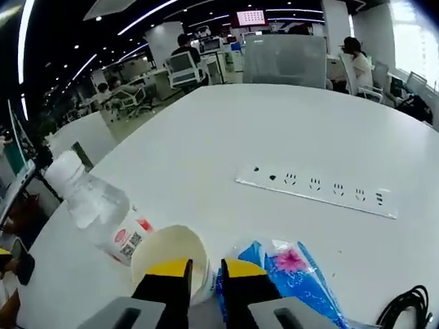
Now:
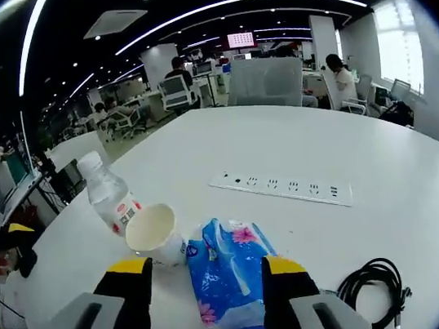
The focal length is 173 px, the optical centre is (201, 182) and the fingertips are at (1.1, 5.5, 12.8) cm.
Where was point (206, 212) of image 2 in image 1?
[237, 223]
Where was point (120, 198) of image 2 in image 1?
[118, 220]
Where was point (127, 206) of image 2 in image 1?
[130, 232]
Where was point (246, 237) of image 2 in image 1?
[292, 263]
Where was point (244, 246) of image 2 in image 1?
[294, 276]
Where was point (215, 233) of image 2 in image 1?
[261, 262]
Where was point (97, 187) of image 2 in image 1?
[81, 205]
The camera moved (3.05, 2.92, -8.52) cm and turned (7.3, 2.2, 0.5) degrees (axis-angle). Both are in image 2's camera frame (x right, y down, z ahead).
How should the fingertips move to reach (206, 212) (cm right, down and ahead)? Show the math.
Match in image 1: (237, 223)
Lens distortion: small
Corrected for the turn = (237, 223) rotated by (-7.3, -2.2, -0.5) degrees = (232, 246)
Shift in y = 246 − 212 = 34 px
Pixels from centre = 246 − 182 = 64 px
Depth = (focal length × move down − pixels from centre × move ahead) / shift = (173 × 2.92 − 64 × (-8.52)) / 34 = (505.16 − (-545.28)) / 34 = 1050.44 / 34 = 30.9 cm
Right of the camera ≈ 1.0 cm
Down from the camera ≈ 5.5 cm
Offset = (right, down, depth) − fingertips = (1.0, 5.5, 30.9) − (1.1, 5.5, 12.8) = (-0.1, 0.0, 18.1) cm
Would the fingertips close on that exact spot? no
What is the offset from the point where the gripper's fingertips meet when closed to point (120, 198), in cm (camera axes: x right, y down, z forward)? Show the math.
Match in image 1: (118, 220)
Lens distortion: large, but it has little effect on this depth
Corrected for the turn = (118, 220) rotated by (-7.3, -2.2, -0.5) degrees = (107, 246)
Shift in y = 246 − 198 = 48 px
Pixels from centre = 246 − 182 = 64 px
Depth = (focal length × move down − pixels from centre × move ahead) / shift = (173 × 2.92 − 64 × (-8.52)) / 48 = (505.16 − (-545.28)) / 48 = 1050.44 / 48 = 21.9 cm
Right of the camera ≈ -11.2 cm
Down from the camera ≈ 2.3 cm
Offset = (right, down, depth) − fingertips = (-11.2, 2.3, 21.9) − (1.1, 5.5, 12.8) = (-12.3, -3.2, 9.1) cm
Would the fingertips close on that exact spot? no
